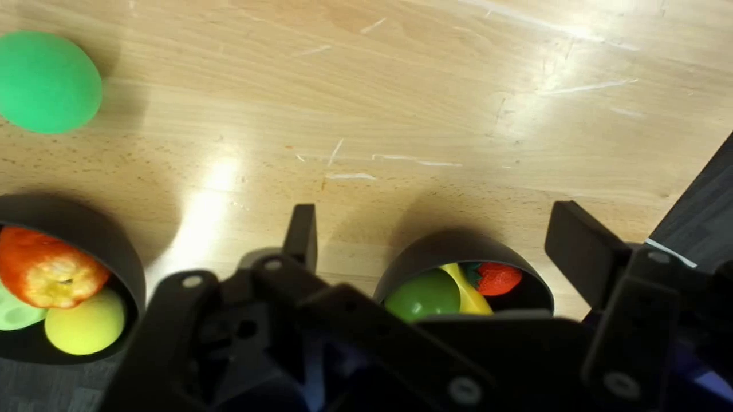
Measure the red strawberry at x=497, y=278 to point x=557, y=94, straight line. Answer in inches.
The red strawberry at x=497, y=278 and point x=557, y=94 sit about 6.8 in from each other.
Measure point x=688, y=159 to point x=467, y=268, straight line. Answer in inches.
Point x=688, y=159 and point x=467, y=268 sit about 8.4 in from each other.
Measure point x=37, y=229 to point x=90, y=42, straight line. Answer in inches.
Point x=37, y=229 and point x=90, y=42 sit about 5.3 in from each other.
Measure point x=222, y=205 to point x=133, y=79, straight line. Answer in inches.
Point x=222, y=205 and point x=133, y=79 sit about 4.6 in from each other.
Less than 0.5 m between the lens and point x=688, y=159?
Yes
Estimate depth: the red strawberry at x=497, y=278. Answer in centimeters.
The z-distance from the camera to the red strawberry at x=497, y=278 is 39.7 cm.
